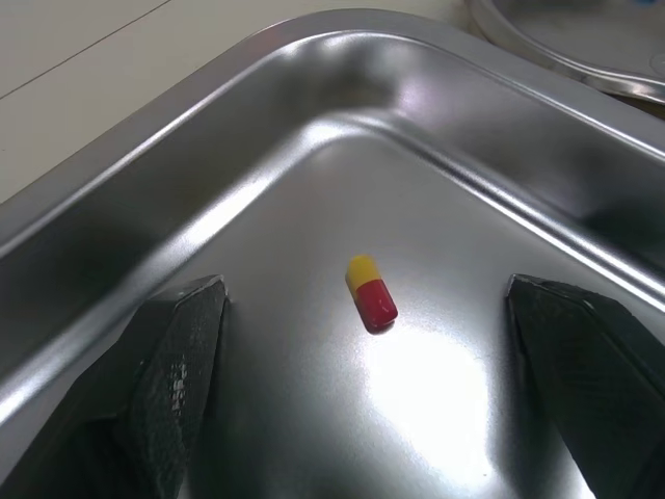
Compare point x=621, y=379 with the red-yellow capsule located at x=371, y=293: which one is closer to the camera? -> point x=621, y=379
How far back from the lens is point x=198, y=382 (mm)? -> 78 mm
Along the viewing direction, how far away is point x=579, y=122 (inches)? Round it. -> 4 in
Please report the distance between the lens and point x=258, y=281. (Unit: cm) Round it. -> 11 cm
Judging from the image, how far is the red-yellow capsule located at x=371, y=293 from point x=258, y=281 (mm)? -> 30 mm
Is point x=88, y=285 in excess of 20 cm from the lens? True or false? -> false
